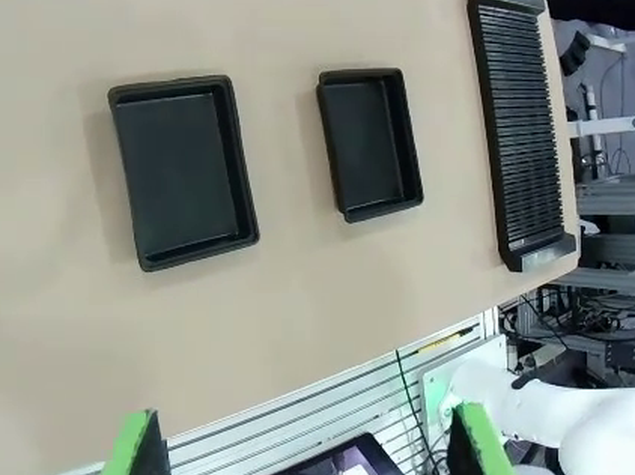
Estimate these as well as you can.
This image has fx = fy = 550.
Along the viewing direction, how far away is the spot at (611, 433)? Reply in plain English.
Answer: Its depth is about 27.8 inches.
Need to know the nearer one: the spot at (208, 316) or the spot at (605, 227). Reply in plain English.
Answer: That's the spot at (208, 316).
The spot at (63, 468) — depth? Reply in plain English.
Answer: The camera is 20.1 inches from the spot at (63, 468).
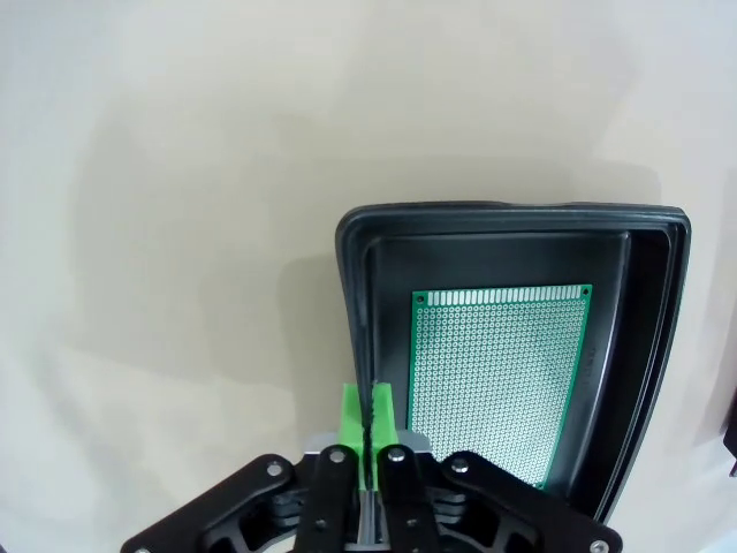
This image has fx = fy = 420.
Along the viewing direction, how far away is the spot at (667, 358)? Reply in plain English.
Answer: Its depth is about 5.4 inches.
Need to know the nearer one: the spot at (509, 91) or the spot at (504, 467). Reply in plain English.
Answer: That's the spot at (509, 91).
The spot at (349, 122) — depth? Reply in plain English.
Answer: The camera is 5.4 inches from the spot at (349, 122).
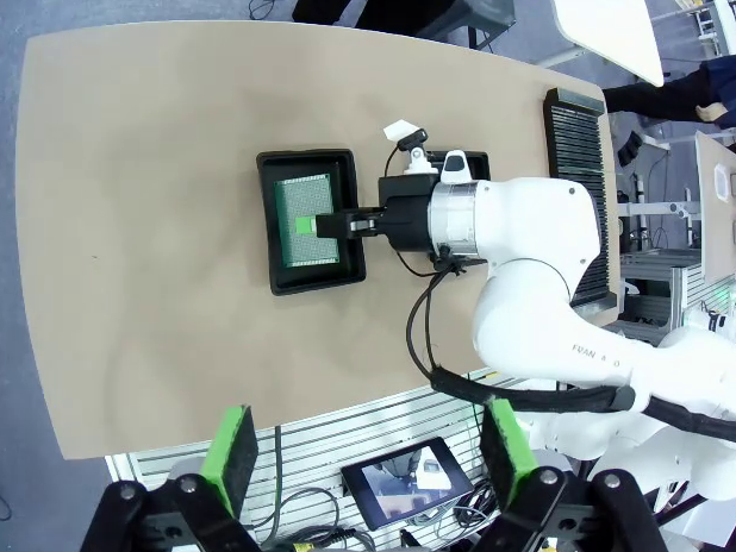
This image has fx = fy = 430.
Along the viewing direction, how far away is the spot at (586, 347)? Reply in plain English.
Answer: Its depth is about 15.2 inches.
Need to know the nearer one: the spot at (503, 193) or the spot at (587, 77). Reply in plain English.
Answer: That's the spot at (503, 193).
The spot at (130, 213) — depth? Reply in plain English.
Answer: The camera is 19.4 inches from the spot at (130, 213).
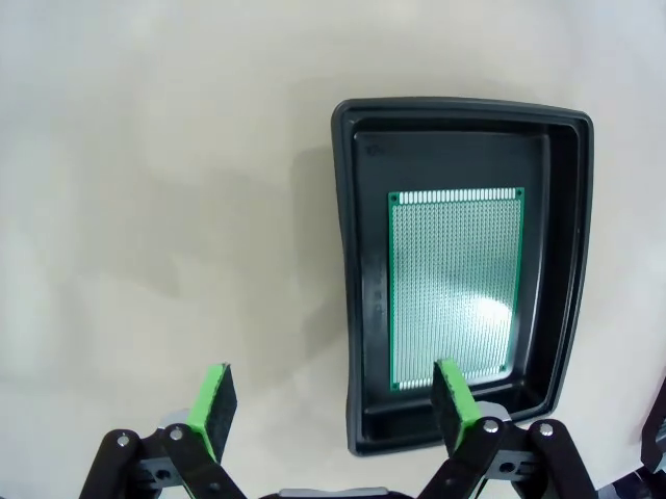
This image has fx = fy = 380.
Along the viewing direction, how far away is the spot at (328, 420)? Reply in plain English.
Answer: Its depth is about 8.9 inches.
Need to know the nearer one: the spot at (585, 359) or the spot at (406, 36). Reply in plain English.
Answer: That's the spot at (406, 36).
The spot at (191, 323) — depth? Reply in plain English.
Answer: The camera is 7.9 inches from the spot at (191, 323).
